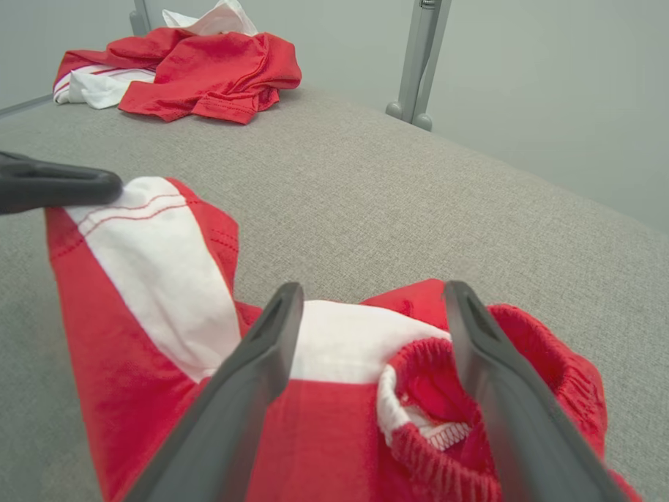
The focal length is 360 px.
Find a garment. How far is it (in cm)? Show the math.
Position in the image: (225, 72)
Opposite edges: (59, 68), (299, 81)
Span in pixels = √((299 − 59)² + (81 − 68)²) = 240 px
True span ≈ 27.0 cm
Distance from the camera = focal length × true span / span in pixels = 360 × 27.0 / 240 = 40.5 cm
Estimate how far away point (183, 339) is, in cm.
12.8
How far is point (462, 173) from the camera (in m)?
0.353
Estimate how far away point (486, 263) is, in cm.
25.9
